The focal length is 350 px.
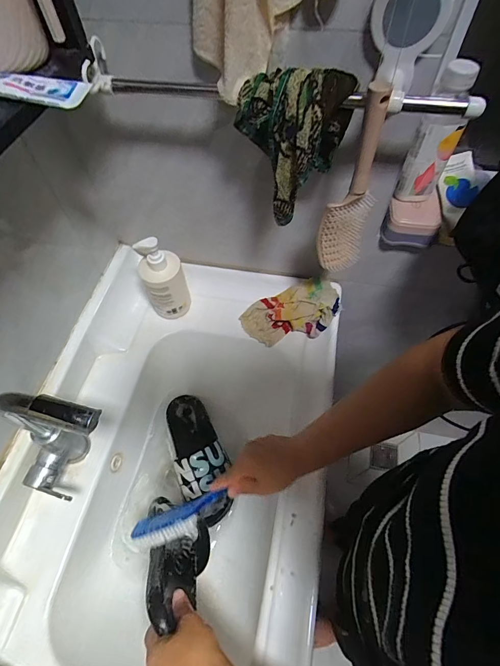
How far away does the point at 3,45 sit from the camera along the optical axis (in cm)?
32.4

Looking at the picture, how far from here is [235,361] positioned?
2.336 feet

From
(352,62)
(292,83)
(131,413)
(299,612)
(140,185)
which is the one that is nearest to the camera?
(292,83)

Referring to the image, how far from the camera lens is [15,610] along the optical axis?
0.486 meters

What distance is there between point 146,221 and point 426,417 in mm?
597

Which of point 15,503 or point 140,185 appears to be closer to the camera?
point 15,503

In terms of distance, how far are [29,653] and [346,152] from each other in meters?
0.800

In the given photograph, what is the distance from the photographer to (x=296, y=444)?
0.452 metres

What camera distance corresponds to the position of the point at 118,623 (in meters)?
0.533

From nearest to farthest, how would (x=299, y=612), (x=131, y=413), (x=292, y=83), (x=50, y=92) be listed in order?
(x=50, y=92), (x=292, y=83), (x=299, y=612), (x=131, y=413)

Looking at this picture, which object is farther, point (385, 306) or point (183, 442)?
point (385, 306)

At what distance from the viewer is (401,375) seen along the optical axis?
16.16 inches

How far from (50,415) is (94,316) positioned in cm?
36.2

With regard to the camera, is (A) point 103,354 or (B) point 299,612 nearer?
(B) point 299,612

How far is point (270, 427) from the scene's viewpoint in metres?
0.674

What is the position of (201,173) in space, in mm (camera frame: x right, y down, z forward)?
(-80, -264, 574)

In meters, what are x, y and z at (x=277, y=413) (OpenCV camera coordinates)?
(0.054, 0.156, 0.675)

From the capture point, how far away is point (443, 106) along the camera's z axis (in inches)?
14.88

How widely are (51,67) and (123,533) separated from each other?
27.14 inches

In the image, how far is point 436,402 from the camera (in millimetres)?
409

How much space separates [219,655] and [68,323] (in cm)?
55.2

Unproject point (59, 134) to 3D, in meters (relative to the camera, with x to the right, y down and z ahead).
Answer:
(-0.299, -0.311, 0.545)

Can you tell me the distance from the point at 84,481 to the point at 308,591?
1.254 ft
